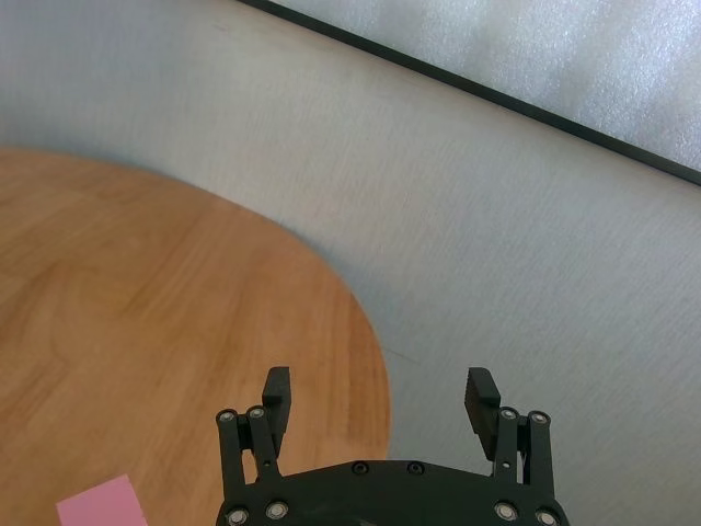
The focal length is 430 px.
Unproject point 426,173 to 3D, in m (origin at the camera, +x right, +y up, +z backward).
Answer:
(0.090, 0.109, -0.512)

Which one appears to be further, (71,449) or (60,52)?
(60,52)

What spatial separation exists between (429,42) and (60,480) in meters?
0.47

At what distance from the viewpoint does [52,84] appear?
0.60m

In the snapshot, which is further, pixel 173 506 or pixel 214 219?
pixel 214 219

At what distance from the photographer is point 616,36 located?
40.1cm

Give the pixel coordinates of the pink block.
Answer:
(102, 510)

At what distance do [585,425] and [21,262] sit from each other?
681 millimetres

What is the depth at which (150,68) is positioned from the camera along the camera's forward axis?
54.9 centimetres

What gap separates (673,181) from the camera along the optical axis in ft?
1.47

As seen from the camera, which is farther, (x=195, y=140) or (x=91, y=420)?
(x=195, y=140)

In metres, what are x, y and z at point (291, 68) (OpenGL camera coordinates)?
(-0.069, 0.231, -0.505)

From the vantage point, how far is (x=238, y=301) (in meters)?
0.41

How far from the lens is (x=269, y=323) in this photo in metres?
0.40

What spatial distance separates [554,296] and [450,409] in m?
0.23

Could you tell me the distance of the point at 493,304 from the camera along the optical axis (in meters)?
0.56

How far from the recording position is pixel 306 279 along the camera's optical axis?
486mm

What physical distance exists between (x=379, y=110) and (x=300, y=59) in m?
0.11
